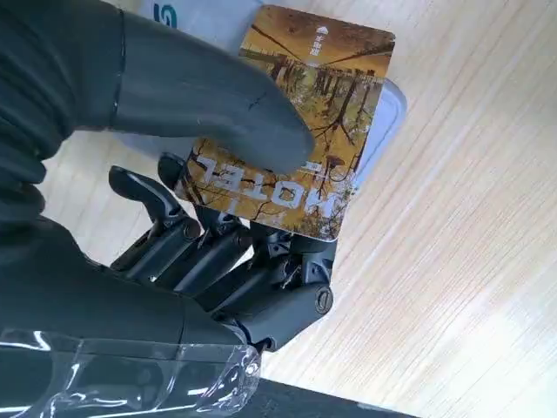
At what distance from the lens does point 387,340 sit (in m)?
0.296

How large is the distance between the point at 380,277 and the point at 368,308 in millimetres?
29

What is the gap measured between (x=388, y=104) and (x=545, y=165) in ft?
0.458

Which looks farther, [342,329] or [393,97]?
[342,329]

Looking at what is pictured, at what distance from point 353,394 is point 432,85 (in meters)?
0.256

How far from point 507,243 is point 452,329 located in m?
0.087

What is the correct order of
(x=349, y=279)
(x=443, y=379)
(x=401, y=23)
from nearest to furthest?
(x=401, y=23) → (x=349, y=279) → (x=443, y=379)

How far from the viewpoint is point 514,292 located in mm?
306

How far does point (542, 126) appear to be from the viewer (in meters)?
0.234

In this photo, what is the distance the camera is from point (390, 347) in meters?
0.302

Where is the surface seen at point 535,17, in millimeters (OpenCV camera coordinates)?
(143, -106, 200)

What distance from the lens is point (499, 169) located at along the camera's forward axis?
243 mm

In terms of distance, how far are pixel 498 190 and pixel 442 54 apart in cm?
10.6

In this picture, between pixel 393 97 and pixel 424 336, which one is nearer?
pixel 393 97

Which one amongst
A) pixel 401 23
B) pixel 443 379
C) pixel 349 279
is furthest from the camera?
pixel 443 379

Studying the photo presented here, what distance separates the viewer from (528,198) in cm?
26.0

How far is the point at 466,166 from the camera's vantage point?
0.238 metres

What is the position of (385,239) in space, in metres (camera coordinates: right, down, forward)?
(0.073, 0.021, 0.250)

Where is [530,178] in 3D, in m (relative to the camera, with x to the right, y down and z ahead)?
(0.176, -0.021, 0.252)

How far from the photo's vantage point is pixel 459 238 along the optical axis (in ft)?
0.867

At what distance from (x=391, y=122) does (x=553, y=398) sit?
416 mm

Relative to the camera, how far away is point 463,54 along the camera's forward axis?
205 mm
